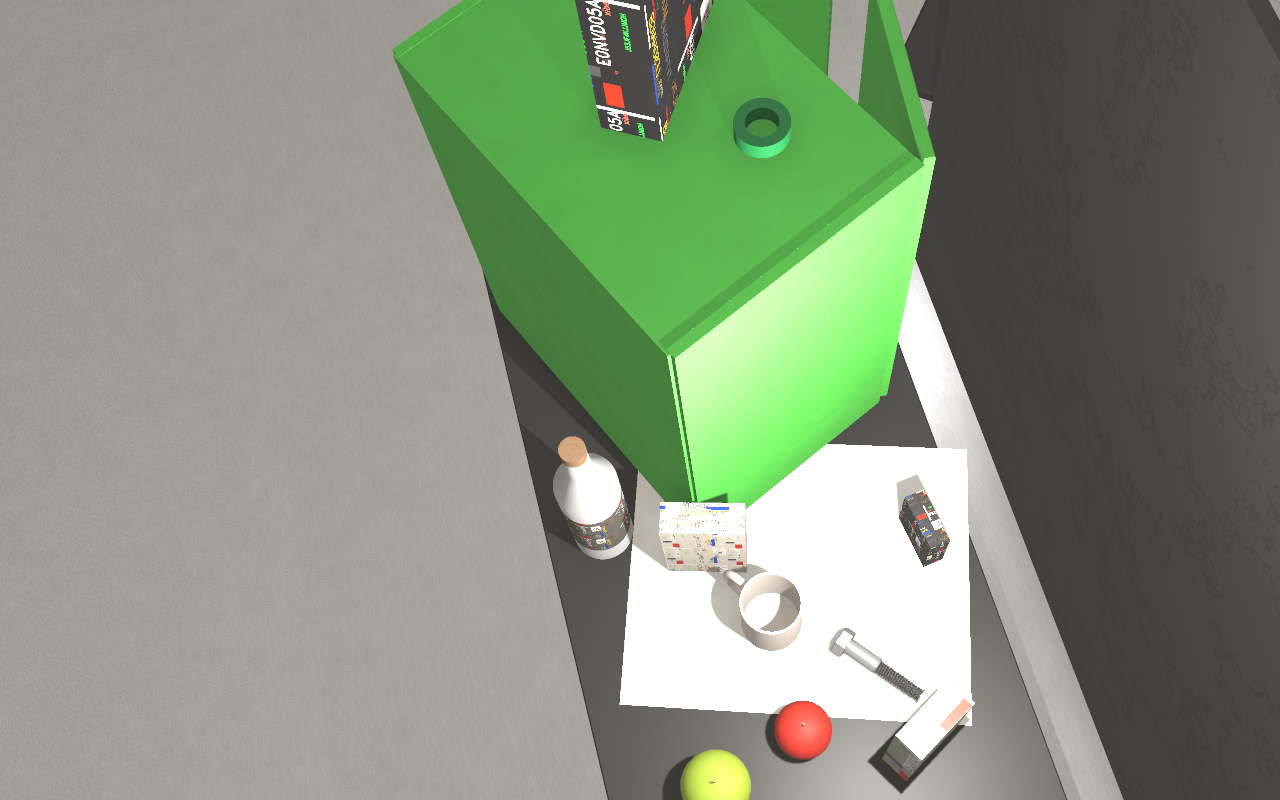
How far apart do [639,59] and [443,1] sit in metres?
2.24

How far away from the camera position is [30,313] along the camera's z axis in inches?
118.97

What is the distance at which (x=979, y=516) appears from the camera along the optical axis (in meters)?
2.65

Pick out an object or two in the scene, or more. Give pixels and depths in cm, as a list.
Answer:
- bolt (873, 663): 161.3 cm
- mug (768, 608): 167.1 cm

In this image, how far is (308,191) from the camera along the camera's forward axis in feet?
10.10

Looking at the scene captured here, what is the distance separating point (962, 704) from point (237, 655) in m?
1.70

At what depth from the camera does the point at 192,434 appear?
2.87 meters

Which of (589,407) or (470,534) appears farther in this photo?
(470,534)

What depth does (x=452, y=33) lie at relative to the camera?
1.34m

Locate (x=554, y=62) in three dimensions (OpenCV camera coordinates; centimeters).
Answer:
(-8.3, -32.9, 131.9)

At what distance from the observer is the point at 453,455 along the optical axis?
2800mm

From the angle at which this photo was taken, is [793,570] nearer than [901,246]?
No

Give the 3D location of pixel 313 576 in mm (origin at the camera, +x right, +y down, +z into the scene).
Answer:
(-659, 356, 2727)

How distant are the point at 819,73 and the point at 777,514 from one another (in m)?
0.63

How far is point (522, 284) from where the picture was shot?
1575mm

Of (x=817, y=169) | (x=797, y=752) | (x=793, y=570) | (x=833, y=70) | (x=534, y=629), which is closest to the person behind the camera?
(x=817, y=169)

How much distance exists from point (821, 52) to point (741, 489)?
20.55 inches

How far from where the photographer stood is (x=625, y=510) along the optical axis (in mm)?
1638
